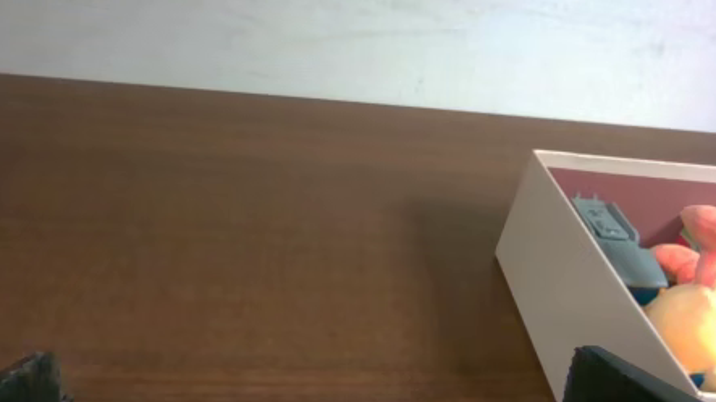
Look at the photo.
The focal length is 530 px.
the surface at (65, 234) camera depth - 36cm.
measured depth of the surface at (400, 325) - 34cm.
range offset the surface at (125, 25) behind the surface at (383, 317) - 21cm.
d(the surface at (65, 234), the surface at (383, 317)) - 23cm.
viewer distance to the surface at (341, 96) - 62cm.
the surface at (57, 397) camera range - 9cm.
